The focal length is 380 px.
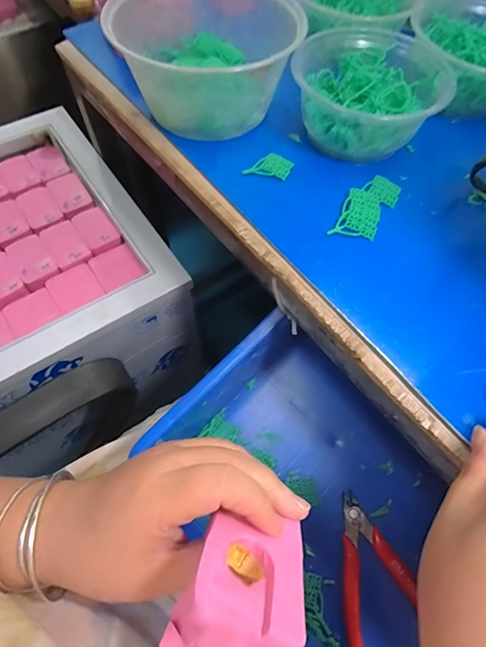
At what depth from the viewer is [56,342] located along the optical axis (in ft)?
1.404

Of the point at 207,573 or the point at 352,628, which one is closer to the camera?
the point at 207,573

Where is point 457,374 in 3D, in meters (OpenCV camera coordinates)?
(0.143, 0.034, 0.255)

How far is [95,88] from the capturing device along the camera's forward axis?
0.398 metres

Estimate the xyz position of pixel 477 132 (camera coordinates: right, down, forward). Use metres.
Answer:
(0.231, -0.189, 0.374)

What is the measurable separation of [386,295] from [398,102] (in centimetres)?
17.2

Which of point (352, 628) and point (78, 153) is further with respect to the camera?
point (78, 153)

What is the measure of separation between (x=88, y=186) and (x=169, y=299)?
22.6 centimetres

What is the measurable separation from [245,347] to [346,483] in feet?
0.520

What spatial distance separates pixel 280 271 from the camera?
29.5cm

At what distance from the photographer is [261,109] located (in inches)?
13.63

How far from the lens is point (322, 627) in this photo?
314 mm

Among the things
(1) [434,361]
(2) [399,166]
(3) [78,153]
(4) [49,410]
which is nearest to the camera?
(1) [434,361]

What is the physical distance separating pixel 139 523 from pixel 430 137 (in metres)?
0.407

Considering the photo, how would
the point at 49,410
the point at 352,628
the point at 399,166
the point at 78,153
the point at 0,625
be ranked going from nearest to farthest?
the point at 0,625
the point at 352,628
the point at 399,166
the point at 49,410
the point at 78,153

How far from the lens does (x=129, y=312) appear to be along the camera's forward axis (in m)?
0.451

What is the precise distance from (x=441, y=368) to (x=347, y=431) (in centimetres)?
14.3

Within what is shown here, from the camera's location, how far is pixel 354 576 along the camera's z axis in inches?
12.56

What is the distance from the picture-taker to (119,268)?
1.705 ft

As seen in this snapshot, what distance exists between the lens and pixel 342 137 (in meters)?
0.325

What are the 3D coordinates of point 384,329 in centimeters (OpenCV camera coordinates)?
(10.1, 0.5, 27.1)

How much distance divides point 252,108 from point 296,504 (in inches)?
12.56

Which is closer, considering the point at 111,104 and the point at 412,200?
the point at 412,200
